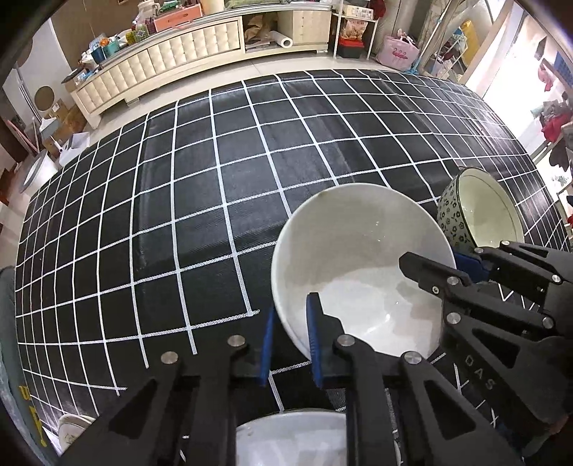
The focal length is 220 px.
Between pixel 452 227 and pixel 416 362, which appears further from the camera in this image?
pixel 452 227

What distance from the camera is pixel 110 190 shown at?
7.56 inches

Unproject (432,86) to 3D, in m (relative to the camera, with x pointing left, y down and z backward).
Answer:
(-0.298, -0.322, -0.299)

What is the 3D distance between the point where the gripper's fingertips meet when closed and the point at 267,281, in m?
0.035

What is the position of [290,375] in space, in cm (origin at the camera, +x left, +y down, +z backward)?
(0.0, 9.7, -13.6)

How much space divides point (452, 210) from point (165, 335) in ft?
0.805

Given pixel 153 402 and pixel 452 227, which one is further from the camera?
pixel 452 227

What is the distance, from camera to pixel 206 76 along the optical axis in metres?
1.015

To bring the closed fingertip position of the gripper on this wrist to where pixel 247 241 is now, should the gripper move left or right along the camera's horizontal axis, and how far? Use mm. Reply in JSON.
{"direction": "left", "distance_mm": 33}

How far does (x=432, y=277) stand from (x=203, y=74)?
1.552 m

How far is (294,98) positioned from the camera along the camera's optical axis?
0.244m

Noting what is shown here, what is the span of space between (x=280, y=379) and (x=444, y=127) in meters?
0.385

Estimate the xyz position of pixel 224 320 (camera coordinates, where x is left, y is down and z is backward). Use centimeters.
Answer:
(4.9, 5.9, -15.0)

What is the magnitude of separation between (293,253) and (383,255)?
0.243 ft

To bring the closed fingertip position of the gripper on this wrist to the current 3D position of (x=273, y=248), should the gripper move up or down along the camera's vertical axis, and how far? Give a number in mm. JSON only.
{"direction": "up", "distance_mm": 28}

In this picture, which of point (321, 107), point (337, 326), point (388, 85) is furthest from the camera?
point (388, 85)

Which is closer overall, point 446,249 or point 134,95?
point 446,249

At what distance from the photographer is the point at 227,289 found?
15.8cm

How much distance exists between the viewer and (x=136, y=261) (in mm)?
163

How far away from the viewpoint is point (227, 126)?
222 mm

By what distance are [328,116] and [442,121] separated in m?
0.203

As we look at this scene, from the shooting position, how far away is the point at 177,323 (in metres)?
0.147

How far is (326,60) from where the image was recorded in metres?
1.105

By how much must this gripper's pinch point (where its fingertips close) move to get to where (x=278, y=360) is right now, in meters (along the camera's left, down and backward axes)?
(0.008, 0.051, -0.010)

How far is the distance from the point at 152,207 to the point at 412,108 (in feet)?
1.223

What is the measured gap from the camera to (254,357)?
0.234 ft

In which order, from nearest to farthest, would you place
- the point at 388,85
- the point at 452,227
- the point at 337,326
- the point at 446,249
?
1. the point at 337,326
2. the point at 446,249
3. the point at 452,227
4. the point at 388,85
